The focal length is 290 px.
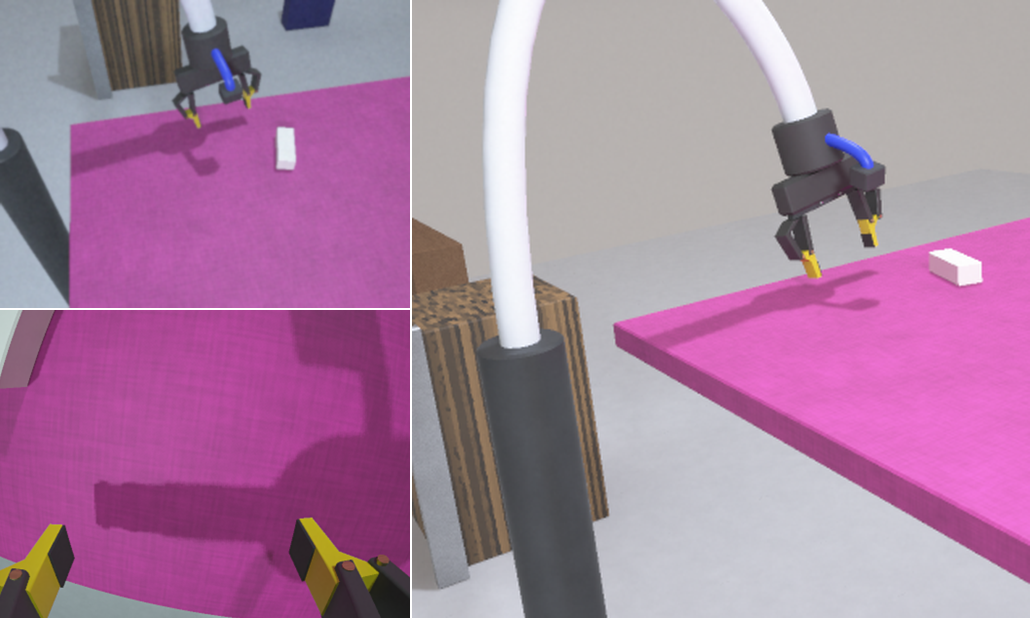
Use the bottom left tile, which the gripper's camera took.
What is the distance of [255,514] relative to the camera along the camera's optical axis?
0.424 feet

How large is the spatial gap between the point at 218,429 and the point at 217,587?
0.268ft

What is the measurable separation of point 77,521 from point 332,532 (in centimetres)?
13.0

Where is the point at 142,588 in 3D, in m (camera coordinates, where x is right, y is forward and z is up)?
(-0.034, 0.145, -0.068)

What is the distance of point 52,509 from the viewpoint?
0.448 ft

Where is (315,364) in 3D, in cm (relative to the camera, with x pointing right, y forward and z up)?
(4.7, 11.0, 4.2)

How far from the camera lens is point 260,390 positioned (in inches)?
4.53

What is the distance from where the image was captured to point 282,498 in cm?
12.6

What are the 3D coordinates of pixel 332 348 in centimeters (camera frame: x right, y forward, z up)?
(5.5, 10.8, 4.9)

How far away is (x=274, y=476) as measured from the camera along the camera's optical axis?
0.408 ft

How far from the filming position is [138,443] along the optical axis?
124 millimetres

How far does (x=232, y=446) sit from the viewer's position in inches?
4.80

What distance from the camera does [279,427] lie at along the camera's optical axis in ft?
0.389

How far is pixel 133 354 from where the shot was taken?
114 mm
